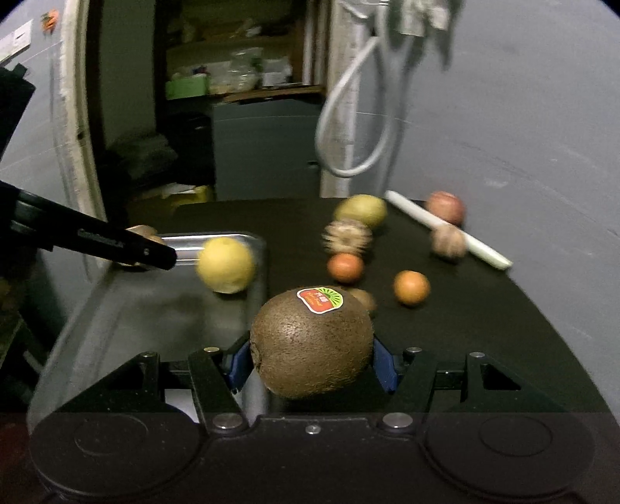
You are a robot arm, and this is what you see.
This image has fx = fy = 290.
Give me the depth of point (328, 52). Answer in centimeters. Estimated at 62.7 cm.
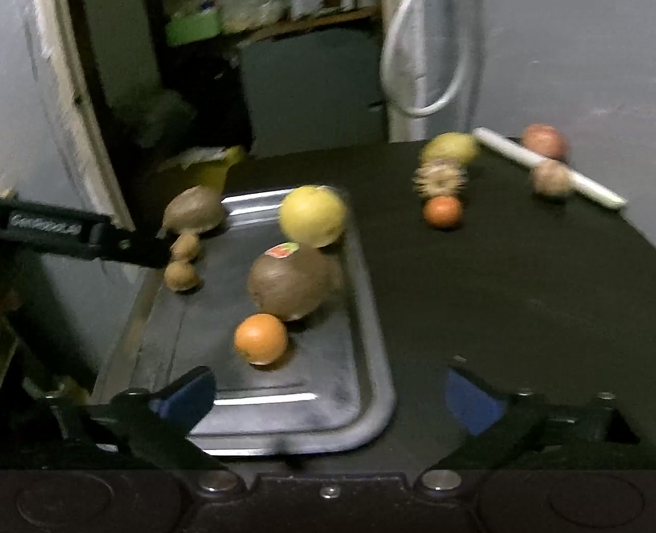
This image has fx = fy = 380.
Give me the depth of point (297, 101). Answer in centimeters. Estimated at 109.1 cm.
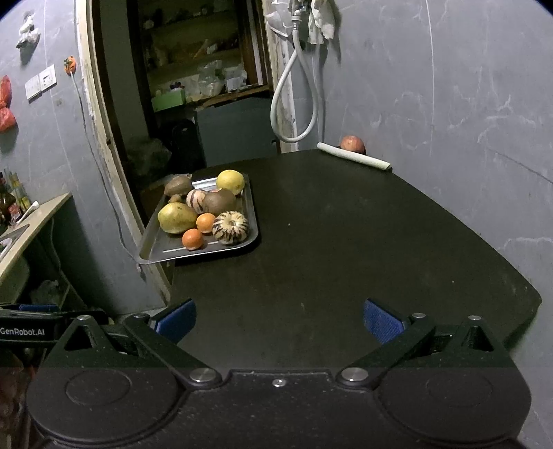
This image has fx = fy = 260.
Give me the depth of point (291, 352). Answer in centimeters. Estimated at 24.0 cm.
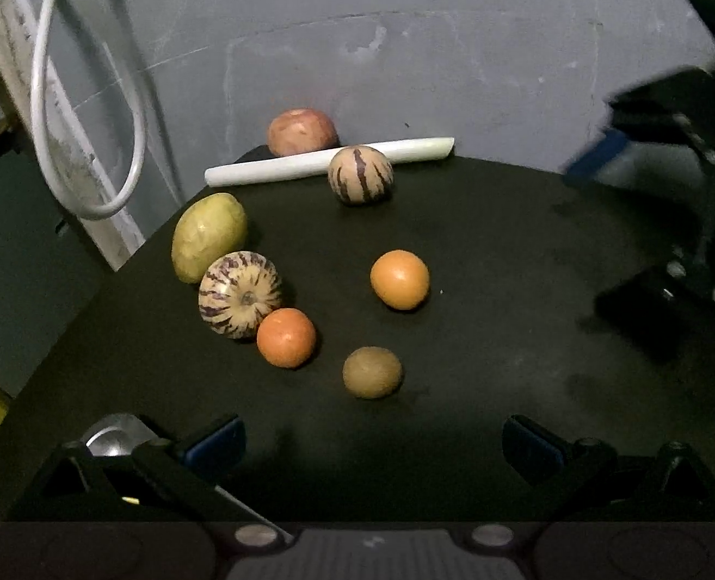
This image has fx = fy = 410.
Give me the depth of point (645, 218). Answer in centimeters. Estimated at 26.6 cm.
